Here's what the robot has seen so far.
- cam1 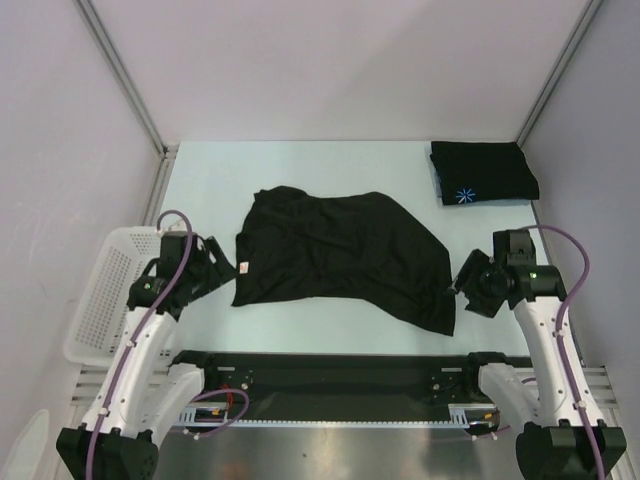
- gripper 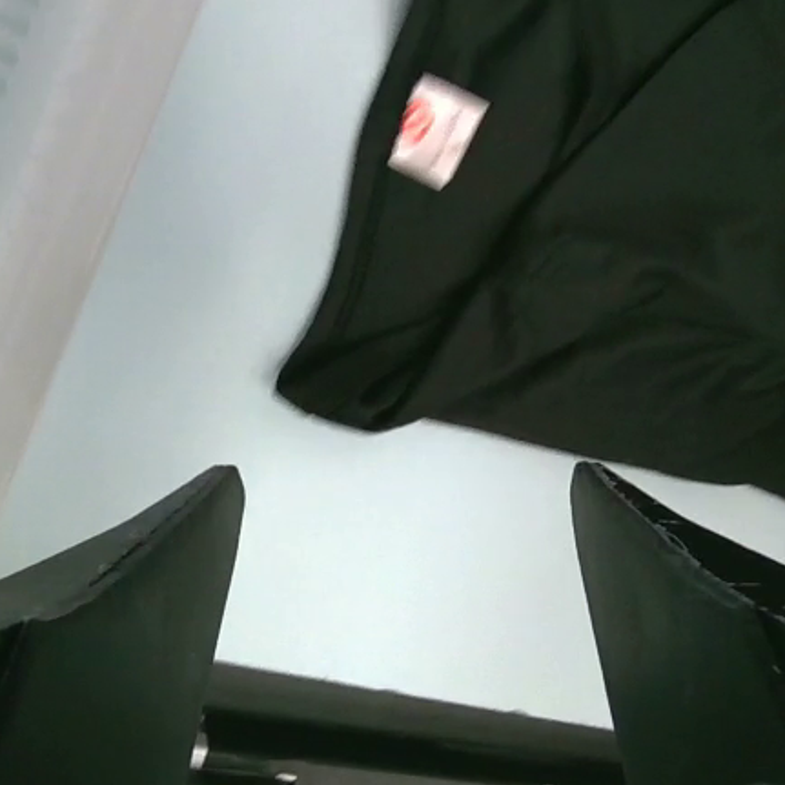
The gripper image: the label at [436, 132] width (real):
25 mm
